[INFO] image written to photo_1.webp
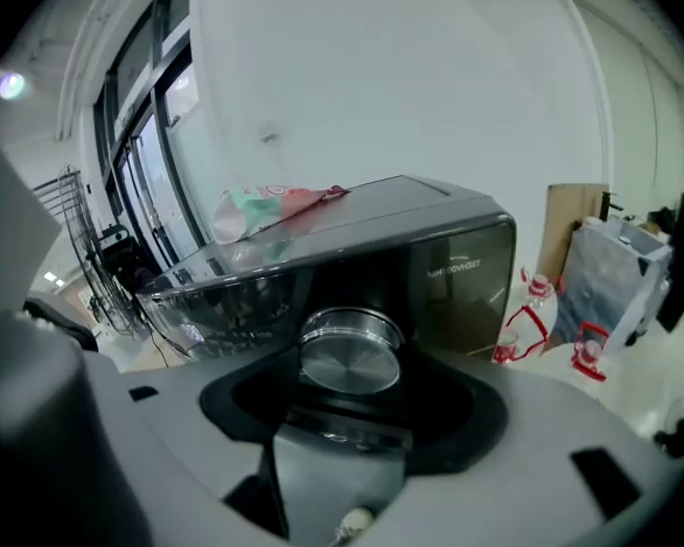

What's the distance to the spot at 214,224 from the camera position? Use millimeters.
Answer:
Around 260 mm.
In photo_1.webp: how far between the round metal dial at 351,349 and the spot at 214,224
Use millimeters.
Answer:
That's roughly 310 mm.
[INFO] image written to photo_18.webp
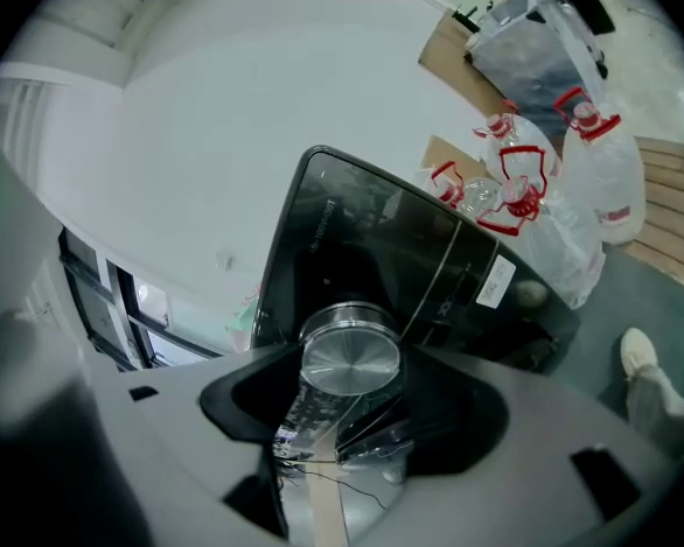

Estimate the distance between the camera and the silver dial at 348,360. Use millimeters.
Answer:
The depth is 94 mm.
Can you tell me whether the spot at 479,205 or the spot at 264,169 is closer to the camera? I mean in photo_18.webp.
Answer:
The spot at 479,205, it seems.
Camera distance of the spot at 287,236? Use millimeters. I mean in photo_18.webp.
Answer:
The spot at 287,236 sits about 85 mm away.
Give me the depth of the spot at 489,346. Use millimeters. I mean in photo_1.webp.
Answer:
Depth: 97 mm.
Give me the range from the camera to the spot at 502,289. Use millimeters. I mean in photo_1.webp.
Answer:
Its depth is about 78 mm.
